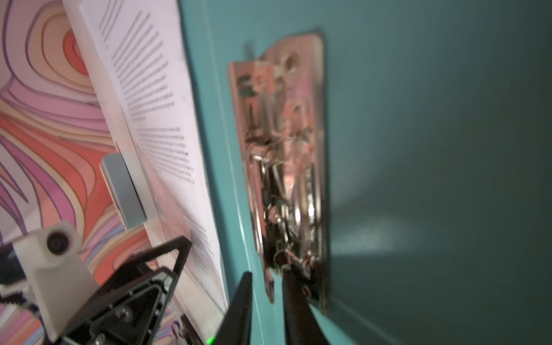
- The metal clip near column 280, row 193: offset from the fingertips, in the hand frame?
- 0.3 inches to the right, 1.8 inches up and 0.1 inches forward, relative to the hand.
